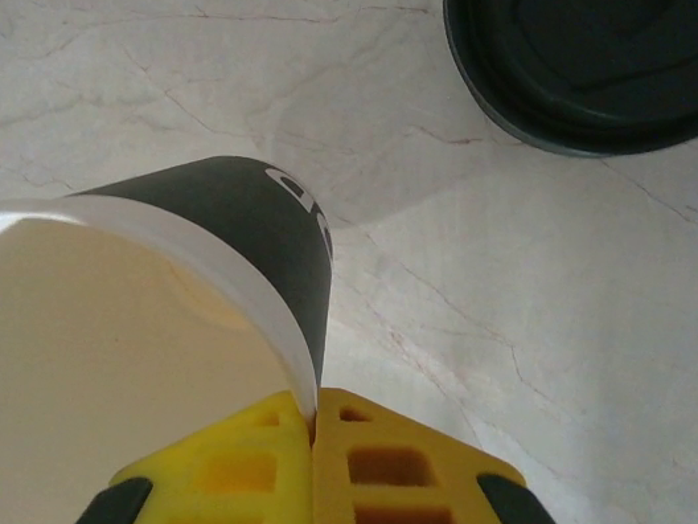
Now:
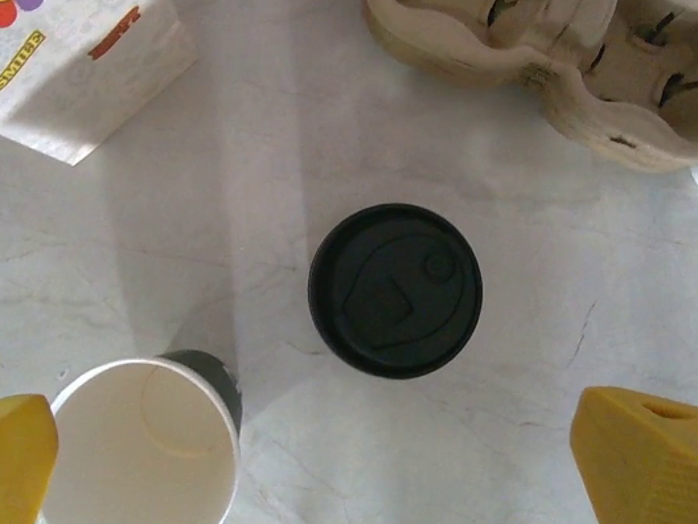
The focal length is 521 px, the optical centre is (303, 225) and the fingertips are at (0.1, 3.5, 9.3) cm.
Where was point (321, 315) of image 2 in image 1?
[467, 32]
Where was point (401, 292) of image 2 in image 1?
out of view
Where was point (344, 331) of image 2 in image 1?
[515, 59]
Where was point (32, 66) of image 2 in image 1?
out of view
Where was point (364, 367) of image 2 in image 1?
[554, 133]
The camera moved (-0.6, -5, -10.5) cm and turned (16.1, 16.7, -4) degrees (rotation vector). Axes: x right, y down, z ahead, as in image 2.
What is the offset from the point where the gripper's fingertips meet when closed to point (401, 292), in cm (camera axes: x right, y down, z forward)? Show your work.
Same point in image 1: out of view, so can't triangulate
Depth by eye ≈ 25.3 cm
Right of the camera = (x - centre x) * depth / focal length = (401 - 303) * 25.3 / 521 = 4.8 cm
Down from the camera = (y - centre y) * depth / focal length = (292 - 225) * 25.3 / 521 = 3.3 cm
Offset = (right, down, depth) - fingertips = (4.8, 3.3, 25.3) - (0.1, 3.5, 9.3) = (4.7, -0.2, 16.0) cm
Is that point where the fingertips would close? no
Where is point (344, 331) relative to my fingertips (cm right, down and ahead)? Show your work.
Same point in image 1: (515, 59)
Lens distortion: small
Without the rotation = (515, 59) rotated by (-16.1, -16.7, 4) degrees = (352, 226)
Parallax in y = 226 - 331 = -105 px
Pixels from centre = 226 - 225 = 1 px
Depth = (focal length * move down - pixels from centre * move ahead) / parallax = (521 * (-5) - 1 * (-10.5)) / (-105) = (-2605 - (-10.5)) / (-105) = -2594.5 / (-105) = 24.7 cm
Right of the camera = (x - centre x) * depth / focal length = (344 - 303) * 24.7 / 521 = 1.9 cm
Down from the camera = (y - centre y) * depth / focal length = (331 - 225) * 24.7 / 521 = 5.0 cm
Offset = (right, down, depth) - fingertips = (1.9, 5.0, 24.7) - (0.1, 3.5, 9.3) = (1.8, 1.5, 15.4) cm
Is that point where the fingertips would close? no
